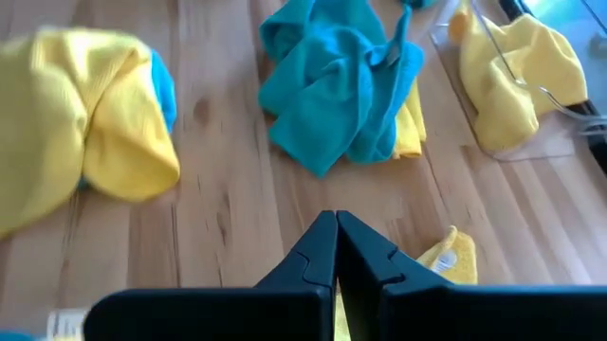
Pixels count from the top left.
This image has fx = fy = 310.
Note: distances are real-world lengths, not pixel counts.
Any idea how far point <490, 205> is from point <95, 189>?
Answer:
About 40.0 cm.
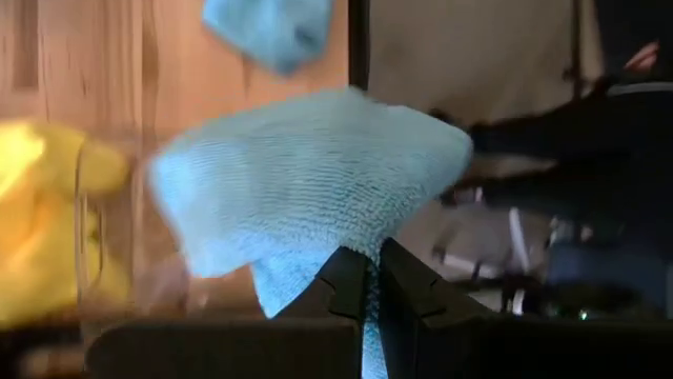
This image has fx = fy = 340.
Any idea how far point <120, 160> is from point <297, 82>?
Answer:
About 20.6 cm.
